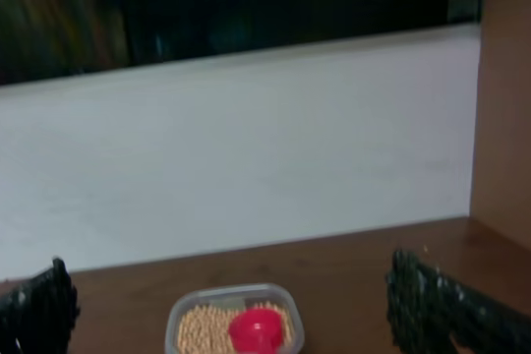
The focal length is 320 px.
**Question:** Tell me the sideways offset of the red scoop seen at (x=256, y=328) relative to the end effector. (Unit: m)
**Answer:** 0.038 meters to the right or so.

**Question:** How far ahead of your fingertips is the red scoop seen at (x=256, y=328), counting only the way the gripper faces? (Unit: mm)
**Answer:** Looks like 195 millimeters.

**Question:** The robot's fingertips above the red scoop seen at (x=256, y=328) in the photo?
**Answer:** Yes.

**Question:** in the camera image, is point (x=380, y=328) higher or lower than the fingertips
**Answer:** In the camera image, point (x=380, y=328) appears lower than the fingertips.

